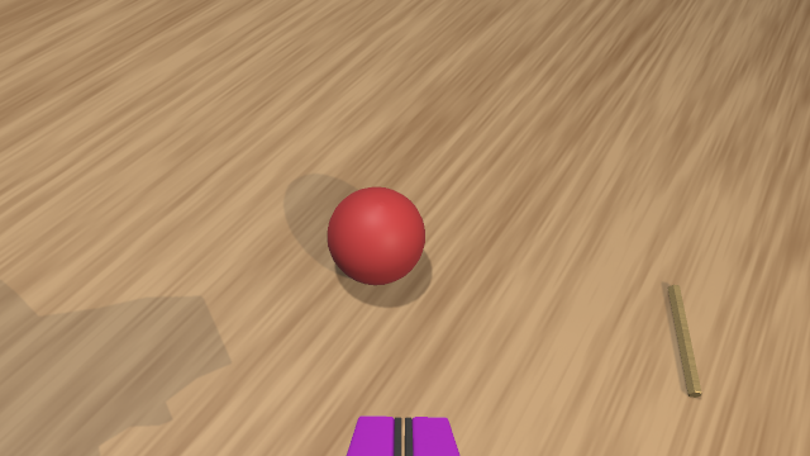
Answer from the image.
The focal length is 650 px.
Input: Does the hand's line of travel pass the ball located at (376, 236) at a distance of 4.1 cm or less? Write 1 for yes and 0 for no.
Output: 1
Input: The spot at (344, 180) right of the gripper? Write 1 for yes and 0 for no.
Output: 0
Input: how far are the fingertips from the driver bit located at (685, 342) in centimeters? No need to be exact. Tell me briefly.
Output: About 17 cm.
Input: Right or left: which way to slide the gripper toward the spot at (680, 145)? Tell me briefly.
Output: Right, as far as I can tell.
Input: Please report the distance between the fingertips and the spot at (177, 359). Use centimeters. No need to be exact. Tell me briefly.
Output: 13 cm away.
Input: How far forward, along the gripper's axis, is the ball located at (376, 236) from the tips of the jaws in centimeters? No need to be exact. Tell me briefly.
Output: 11 cm in the pointing direction.
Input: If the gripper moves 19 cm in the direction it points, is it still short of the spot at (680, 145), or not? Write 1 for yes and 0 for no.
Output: 1
